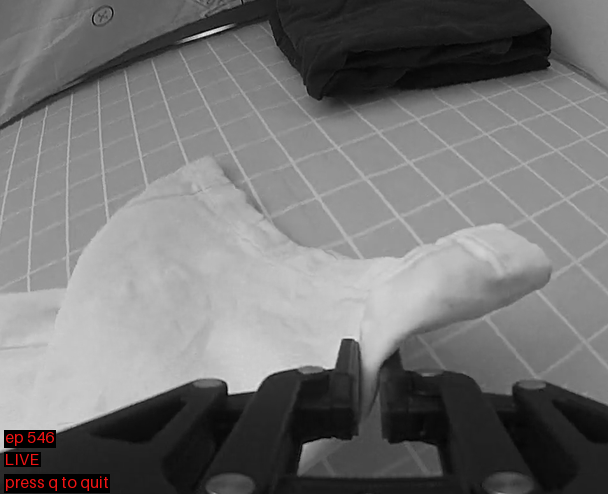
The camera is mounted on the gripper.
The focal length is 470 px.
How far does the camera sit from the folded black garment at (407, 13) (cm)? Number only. 40.3
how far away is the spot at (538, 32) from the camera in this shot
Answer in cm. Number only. 38.4
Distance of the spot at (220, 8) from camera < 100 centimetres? Yes
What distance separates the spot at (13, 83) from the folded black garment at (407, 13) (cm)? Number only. 48.1
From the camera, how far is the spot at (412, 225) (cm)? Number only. 30.5
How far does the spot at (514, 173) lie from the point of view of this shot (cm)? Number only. 32.6
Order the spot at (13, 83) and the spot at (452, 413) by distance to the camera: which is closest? spot at (452, 413)
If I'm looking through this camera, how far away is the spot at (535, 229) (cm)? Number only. 28.6
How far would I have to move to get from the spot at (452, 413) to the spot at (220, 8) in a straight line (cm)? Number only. 60.1
